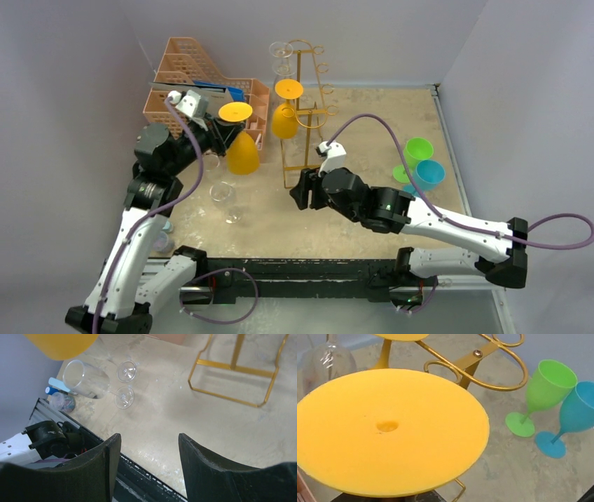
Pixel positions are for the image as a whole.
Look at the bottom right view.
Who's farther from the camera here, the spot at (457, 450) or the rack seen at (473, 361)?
the rack seen at (473, 361)
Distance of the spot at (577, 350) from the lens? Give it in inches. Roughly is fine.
about 32 in
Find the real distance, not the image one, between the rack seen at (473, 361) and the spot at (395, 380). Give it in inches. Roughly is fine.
about 7 in
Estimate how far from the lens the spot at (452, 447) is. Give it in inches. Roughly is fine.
about 4 in
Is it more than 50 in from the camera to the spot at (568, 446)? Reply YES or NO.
NO
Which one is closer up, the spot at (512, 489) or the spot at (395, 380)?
the spot at (395, 380)
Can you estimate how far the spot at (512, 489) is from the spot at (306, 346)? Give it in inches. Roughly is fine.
about 18 in
